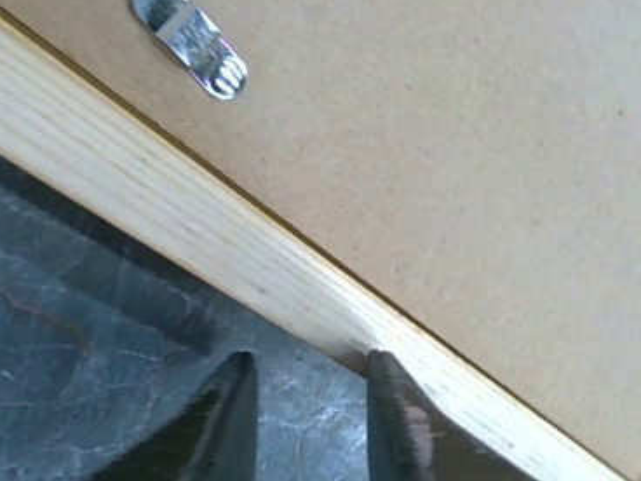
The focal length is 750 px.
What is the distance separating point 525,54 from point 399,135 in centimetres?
3.4

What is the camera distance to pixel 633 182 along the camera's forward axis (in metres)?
0.19

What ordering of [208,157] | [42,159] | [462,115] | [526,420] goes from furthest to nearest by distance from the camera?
[526,420], [462,115], [208,157], [42,159]

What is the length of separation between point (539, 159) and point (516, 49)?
0.03 meters

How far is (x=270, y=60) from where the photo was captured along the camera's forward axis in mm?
128

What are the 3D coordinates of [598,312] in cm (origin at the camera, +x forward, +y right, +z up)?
(20.0, 7.4, -1.9)

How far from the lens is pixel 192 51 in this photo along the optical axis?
119 millimetres

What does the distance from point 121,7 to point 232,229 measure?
3.8 centimetres

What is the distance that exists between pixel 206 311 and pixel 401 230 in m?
0.04

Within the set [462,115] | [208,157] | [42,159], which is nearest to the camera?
[42,159]

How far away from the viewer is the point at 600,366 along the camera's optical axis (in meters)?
0.21

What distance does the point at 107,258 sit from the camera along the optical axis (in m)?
0.14

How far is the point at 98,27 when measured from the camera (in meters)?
0.11

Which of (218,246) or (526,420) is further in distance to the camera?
(526,420)

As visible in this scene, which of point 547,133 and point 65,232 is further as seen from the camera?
point 547,133

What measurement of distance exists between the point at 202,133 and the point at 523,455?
0.12 meters

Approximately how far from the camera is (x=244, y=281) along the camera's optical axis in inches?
5.02

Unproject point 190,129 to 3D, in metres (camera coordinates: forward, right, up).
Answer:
(0.124, -0.021, 0.018)

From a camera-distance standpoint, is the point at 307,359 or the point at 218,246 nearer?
the point at 218,246

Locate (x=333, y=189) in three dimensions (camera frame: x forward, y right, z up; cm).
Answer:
(14.3, 0.2, 1.0)

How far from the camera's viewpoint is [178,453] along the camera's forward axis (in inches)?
3.60

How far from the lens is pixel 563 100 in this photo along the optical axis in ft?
0.55

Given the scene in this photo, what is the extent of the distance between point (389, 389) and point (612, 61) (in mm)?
99
